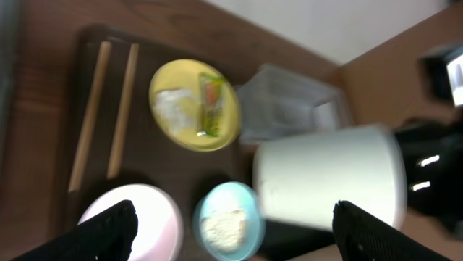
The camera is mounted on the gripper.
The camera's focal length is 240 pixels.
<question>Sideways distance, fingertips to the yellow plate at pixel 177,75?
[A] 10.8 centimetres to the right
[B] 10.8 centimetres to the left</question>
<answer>B</answer>
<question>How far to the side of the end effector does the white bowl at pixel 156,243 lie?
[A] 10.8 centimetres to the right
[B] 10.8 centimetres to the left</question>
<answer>B</answer>
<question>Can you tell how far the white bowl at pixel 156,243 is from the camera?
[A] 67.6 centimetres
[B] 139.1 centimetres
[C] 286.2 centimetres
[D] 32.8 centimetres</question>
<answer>D</answer>
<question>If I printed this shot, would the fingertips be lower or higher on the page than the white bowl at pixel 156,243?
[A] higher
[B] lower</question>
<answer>A</answer>
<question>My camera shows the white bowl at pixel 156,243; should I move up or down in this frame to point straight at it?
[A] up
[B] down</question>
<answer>B</answer>
